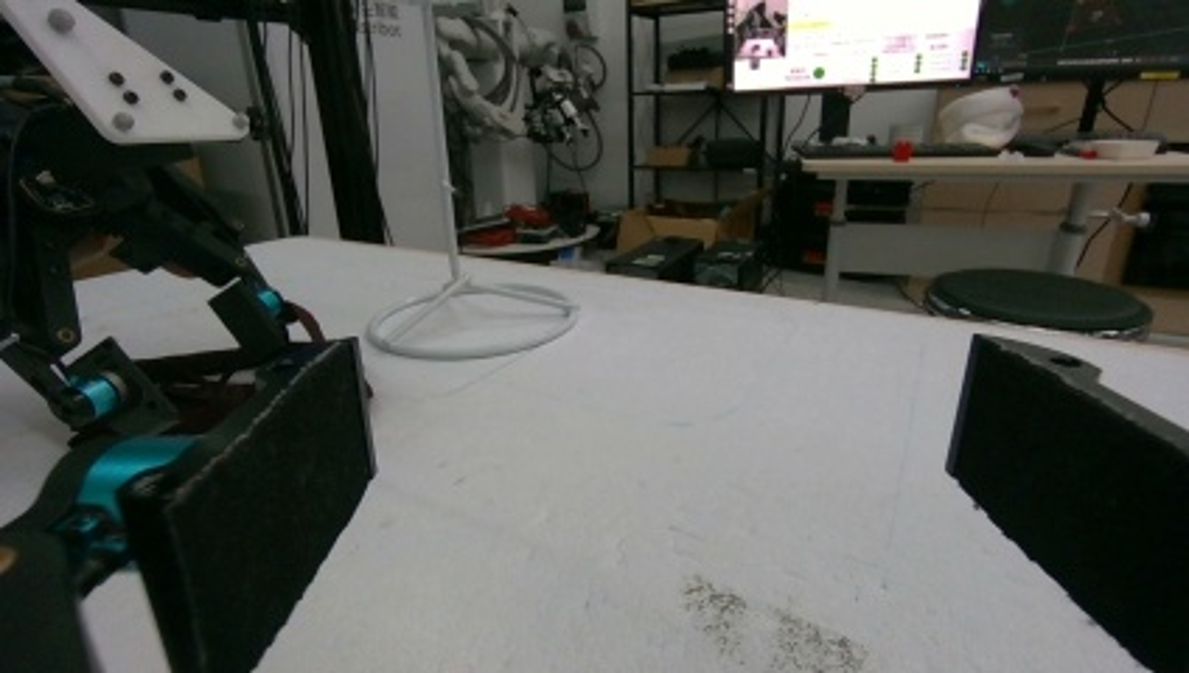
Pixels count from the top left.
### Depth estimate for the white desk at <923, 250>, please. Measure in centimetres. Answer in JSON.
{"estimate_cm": 170.2}

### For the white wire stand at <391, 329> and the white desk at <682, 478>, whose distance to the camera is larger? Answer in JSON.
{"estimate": "white wire stand"}

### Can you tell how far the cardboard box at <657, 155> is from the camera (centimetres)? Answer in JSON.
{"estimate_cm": 292.2}

